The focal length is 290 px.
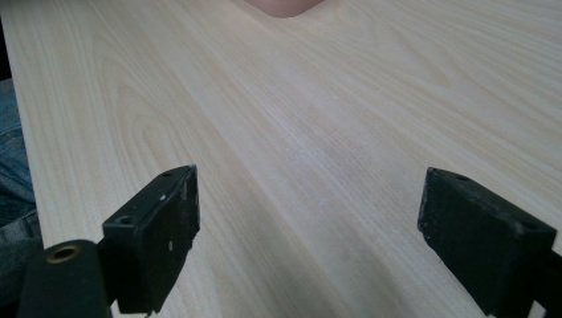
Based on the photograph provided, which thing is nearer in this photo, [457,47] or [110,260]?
[110,260]

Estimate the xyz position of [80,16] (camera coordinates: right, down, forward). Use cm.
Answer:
(-19.1, -13.5, 27.2)

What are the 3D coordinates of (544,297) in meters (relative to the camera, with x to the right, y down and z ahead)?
(0.056, 0.029, 0.061)

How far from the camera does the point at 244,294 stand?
0.410ft

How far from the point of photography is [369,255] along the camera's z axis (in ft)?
0.42

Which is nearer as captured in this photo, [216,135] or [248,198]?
[248,198]

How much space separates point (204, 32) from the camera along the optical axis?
23.3cm

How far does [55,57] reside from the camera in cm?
24.1

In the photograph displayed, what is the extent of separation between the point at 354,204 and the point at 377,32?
0.445 ft

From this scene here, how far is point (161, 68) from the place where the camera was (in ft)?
0.71

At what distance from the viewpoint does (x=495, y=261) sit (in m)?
0.07

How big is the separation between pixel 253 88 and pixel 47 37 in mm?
213

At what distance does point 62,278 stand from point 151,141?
13.7 centimetres

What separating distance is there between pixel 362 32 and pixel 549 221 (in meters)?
0.16

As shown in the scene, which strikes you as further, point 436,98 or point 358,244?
point 436,98

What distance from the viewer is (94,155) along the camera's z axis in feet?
0.58

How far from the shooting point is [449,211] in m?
0.08

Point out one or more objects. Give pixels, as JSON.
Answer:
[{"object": "pink dish", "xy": [281, 5]}]
